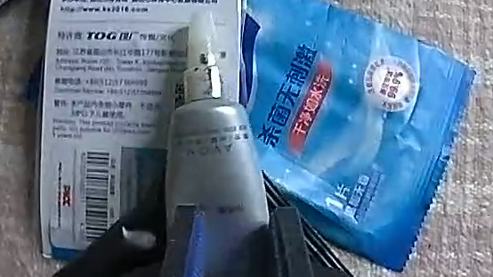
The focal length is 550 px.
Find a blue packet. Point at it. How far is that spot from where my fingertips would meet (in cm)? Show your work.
Where the fingertips would meet: at (242, 213), depth ≈ 13.1 cm
Blue packet: at (353, 105), depth ≈ 14.7 cm
Forward = object depth − fingertip depth = 14.7 − 13.1 = 1.6 cm
Right of the fingertips ≈ 3.0 cm
Down from the fingertips ≈ -2.5 cm
Distance = √(forward² + right² + down²) = √(1.6² + 3.0² + (-2.5)²) = 4.2 cm
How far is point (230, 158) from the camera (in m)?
0.120
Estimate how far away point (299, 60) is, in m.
0.149
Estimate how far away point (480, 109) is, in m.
0.152
